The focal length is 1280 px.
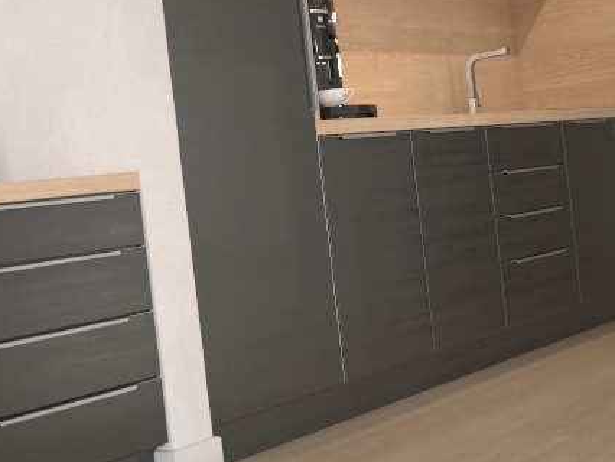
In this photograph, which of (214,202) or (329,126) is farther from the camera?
(329,126)

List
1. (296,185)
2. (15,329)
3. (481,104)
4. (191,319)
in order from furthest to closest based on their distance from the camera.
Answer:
(481,104), (296,185), (191,319), (15,329)

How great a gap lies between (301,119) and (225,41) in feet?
1.18

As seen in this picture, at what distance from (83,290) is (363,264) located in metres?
1.14

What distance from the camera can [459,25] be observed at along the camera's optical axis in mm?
5583

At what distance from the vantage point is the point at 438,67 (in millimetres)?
5397

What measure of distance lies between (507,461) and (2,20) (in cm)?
161

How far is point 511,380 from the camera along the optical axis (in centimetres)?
407

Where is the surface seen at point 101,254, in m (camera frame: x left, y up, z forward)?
(0.45, -0.05, 2.80)

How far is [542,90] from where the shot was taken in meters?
5.98

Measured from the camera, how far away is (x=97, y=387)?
2777 mm

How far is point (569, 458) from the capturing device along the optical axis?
9.59ft

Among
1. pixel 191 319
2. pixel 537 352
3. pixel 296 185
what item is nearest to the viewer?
pixel 191 319

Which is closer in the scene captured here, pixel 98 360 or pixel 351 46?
pixel 98 360

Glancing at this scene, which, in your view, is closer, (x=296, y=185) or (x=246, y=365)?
(x=246, y=365)

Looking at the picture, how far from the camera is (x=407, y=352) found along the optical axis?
3.87m

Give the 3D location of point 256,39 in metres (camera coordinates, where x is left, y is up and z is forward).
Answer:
(0.14, 0.50, 3.36)

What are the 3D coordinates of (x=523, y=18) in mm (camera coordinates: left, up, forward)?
(-973, 970, 5993)

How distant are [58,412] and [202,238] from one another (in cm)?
63

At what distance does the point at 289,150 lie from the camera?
344 cm

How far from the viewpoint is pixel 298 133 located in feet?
11.4

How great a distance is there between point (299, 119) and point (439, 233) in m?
0.79

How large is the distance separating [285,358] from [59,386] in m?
0.82
